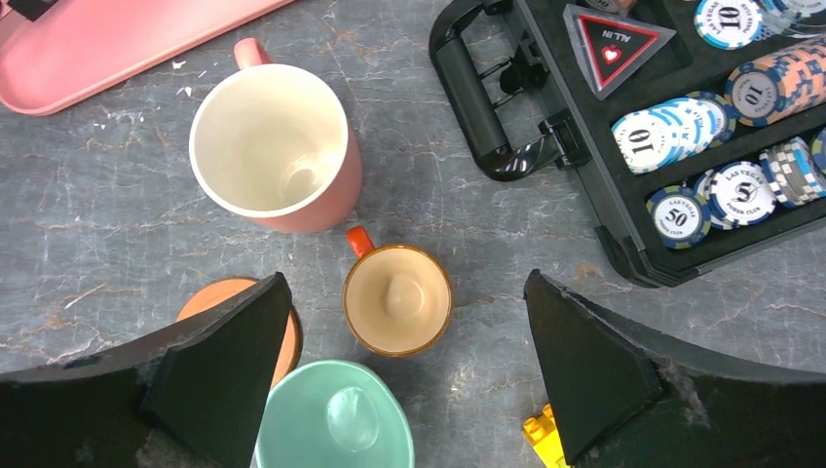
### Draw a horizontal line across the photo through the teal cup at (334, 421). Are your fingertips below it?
No.

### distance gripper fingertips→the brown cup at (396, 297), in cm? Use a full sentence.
Right now, the brown cup at (396, 297) is 14.9 cm from the gripper tips.

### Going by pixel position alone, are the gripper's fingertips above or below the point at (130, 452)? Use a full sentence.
The gripper's fingertips appear above the point at (130, 452) in the picture.

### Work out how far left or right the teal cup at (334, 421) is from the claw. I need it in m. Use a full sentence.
Measured sideways from the fingers, the position of the teal cup at (334, 421) is 0.050 m left.

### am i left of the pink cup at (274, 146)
No.

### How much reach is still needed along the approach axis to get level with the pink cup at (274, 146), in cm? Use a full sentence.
Measured along the approach axis, the fingertips are short of the pink cup at (274, 146) by 14.2 cm.

